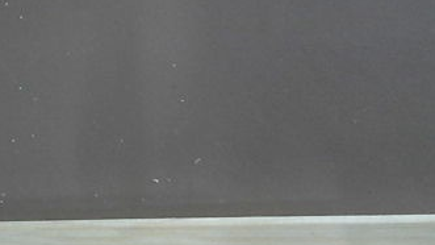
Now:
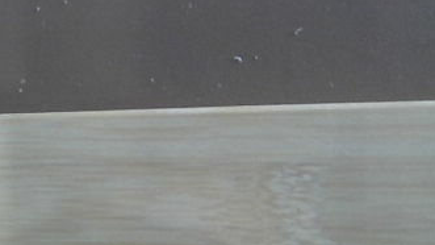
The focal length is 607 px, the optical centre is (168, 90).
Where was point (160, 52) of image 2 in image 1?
[100, 175]
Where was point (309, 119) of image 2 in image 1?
[199, 232]
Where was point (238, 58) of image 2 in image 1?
[156, 180]
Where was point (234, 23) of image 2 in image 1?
[152, 155]
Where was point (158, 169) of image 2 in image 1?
out of view
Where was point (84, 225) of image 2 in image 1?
out of view
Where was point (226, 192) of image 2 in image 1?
out of view
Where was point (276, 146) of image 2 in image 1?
out of view
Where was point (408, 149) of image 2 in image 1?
out of view
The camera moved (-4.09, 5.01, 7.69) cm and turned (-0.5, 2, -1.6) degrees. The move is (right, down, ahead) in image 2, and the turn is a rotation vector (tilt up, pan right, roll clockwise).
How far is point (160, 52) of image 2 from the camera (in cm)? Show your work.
Same point in image 1: (100, 175)
Lens distortion: small
With the camera's turn undone = (100, 175) rotated by (0.5, -2, 1.6) degrees = (76, 168)
Parallax in y = 168 - 52 = 116 px
Pixels from centre = 168 - 90 = 78 px
Depth = (focal length × move down - pixels from centre × move ahead) / parallax = (607 × 5.01 - 78 × 7.69) / 116 = (3041.07 - 599.82) / 116 = 2441.25 / 116 = 21.0 cm
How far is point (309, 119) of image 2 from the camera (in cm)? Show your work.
Same point in image 1: (199, 232)
Lens distortion: small
With the camera's turn undone = (199, 232) rotated by (0.5, -2, 1.6) degrees = (174, 227)
Parallax in x = 174 - 309 = -135 px
Pixels from centre = 174 - 168 = 6 px
Depth = (focal length × move right - pixels from centre × move ahead) / parallax = (607 × (-4.09) - 6 × 7.69) / (-135) = (-2482.63 - 46.14) / (-135) = -2528.77 / (-135) = 18.7 cm
